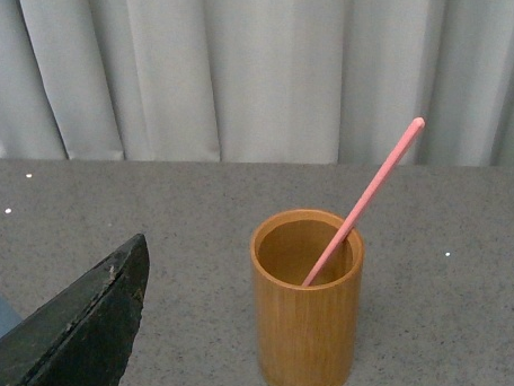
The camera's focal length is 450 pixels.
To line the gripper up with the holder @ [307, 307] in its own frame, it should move 5 mm to the right and 171 mm down.
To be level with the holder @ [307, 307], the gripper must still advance 127 mm.
